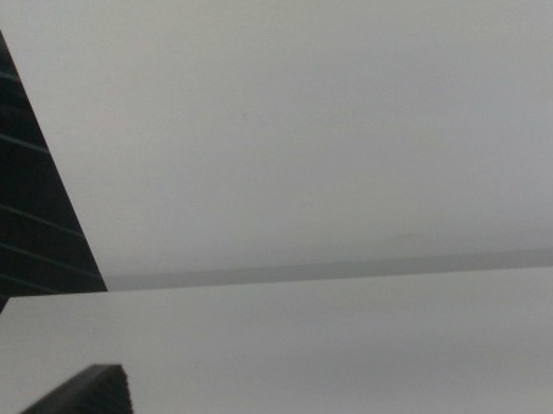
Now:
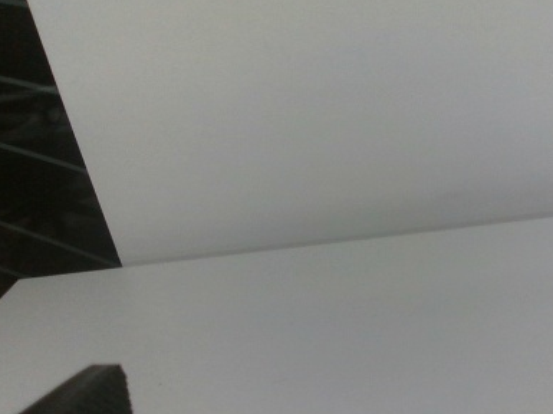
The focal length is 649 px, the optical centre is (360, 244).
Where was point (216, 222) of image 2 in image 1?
[191, 249]
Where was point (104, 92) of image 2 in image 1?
[89, 143]
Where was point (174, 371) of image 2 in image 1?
out of view
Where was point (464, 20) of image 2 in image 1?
[424, 103]
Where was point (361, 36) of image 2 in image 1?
[331, 111]
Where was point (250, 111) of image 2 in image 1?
[226, 165]
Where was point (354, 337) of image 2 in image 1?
[315, 392]
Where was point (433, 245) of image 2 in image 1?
[383, 290]
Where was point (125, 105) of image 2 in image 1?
[110, 154]
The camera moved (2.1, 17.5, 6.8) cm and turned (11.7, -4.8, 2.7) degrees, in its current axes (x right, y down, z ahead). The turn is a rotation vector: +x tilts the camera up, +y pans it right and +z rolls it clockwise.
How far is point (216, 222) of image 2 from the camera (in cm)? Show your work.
Same point in image 1: (191, 249)
Lens distortion: small
Without the rotation = (191, 249) rotated by (-11.7, 4.8, -2.7) degrees = (248, 389)
Parallax in y = 389 - 222 = 167 px
Pixels from centre = 389 - 244 = 145 px
Depth = (focal length * move down - pixels from centre * move ahead) / parallax = (649 * 17.5 - 145 * 6.8) / 167 = (11357.5 - 986) / 167 = 10371.5 / 167 = 62.1 cm
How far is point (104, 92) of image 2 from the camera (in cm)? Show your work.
Same point in image 1: (89, 143)
Lens distortion: small
Without the rotation = (89, 143) rotated by (-11.7, 4.8, -2.7) degrees = (152, 289)
Parallax in y = 289 - 92 = 197 px
Pixels from centre = 289 - 244 = 45 px
Depth = (focal length * move down - pixels from centre * move ahead) / parallax = (649 * 17.5 - 45 * 6.8) / 197 = (11357.5 - 306) / 197 = 11051.5 / 197 = 56.1 cm
